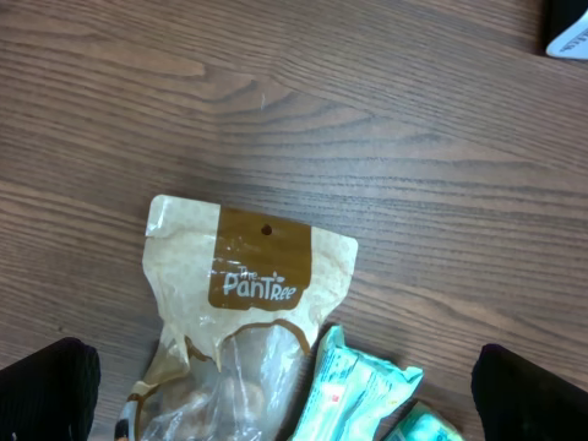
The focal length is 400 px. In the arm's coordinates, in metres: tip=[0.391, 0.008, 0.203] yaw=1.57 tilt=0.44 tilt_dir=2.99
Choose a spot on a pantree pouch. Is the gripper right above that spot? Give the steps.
Pantree pouch: at (249, 271)
Where the gripper would land: (261, 269)
Gap right in the picture ~ -0.008 m
Gap up in the picture ~ -0.001 m
Picture right, in the arm's axes = (cos(yaw), sin(yaw)) = (cos(1.57), sin(1.57)) = (0.001, 1.000)
Picture up, in the arm's axes = (-sin(yaw), cos(yaw)) = (-1.000, 0.001)
Move = gap right * picture right + gap up * picture up = -0.008 * (0.001, 1.000) + (-0.001) * (-1.000, 0.001) = (0.001, -0.008) m
Target = tip + move = (0.391, 0.008) + (0.001, -0.008) = (0.392, 0.000) m
Distance to move = sqrt(0.001**2 + (-0.008)**2) = 0.008 m
Lined up (within 0.02 m)? 0.008 < 0.02, so yes
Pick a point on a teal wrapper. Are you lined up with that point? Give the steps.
Teal wrapper: at (360, 387)
Where the gripper would land: (261, 269)
Gap right in the picture ~ 0.071 m
Gap up in the picture ~ -0.085 m
Picture right, in the arm's axes = (cos(yaw), sin(yaw)) = (cos(1.57), sin(1.57)) = (0.001, 1.000)
Picture up, in the arm's axes = (-sin(yaw), cos(yaw)) = (-1.000, 0.001)
Move = gap right * picture right + gap up * picture up = 0.071 * (0.001, 1.000) + (-0.085) * (-1.000, 0.001) = (0.085, 0.071) m
Target = tip + move = (0.391, 0.008) + (0.085, 0.071) = (0.476, 0.079) m
Distance to move = sqrt(0.085**2 + 0.071**2) = 0.111 m
Lined up (within 0.02 m)? 0.111 >= 0.02, so no
